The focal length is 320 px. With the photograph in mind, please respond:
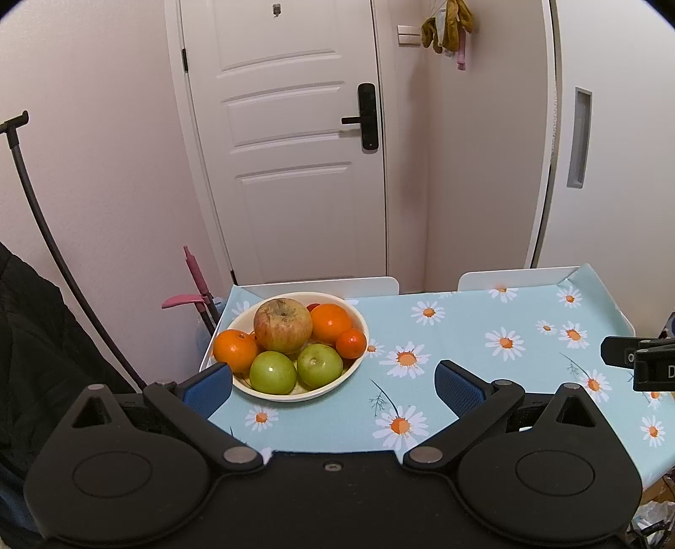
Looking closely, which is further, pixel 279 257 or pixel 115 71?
pixel 279 257

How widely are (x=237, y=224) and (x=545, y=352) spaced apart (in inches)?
51.53

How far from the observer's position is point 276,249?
1447mm

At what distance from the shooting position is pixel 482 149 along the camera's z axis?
2.209 ft

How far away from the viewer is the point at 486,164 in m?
0.674

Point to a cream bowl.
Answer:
(361,321)

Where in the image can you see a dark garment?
(30, 321)

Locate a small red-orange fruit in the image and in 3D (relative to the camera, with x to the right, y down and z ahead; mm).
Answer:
(351,342), at (20, 57, 362)

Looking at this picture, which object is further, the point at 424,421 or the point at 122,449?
the point at 424,421

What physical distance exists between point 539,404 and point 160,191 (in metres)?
1.202

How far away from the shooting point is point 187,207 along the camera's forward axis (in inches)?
46.82

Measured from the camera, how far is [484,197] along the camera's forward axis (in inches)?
28.51

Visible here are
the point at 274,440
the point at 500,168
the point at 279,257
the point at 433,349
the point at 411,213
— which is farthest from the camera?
the point at 279,257

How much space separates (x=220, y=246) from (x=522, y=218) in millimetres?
1287

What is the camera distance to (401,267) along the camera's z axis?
1.503 meters

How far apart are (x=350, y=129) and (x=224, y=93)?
0.536 metres

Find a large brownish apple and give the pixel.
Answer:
(283,325)

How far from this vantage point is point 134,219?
0.839 m

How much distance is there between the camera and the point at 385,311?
490 millimetres

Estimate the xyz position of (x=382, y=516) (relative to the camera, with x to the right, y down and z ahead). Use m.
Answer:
(0.008, 0.039, 0.044)

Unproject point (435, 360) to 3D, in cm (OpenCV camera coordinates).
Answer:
(13.5, 9.0, 40.0)
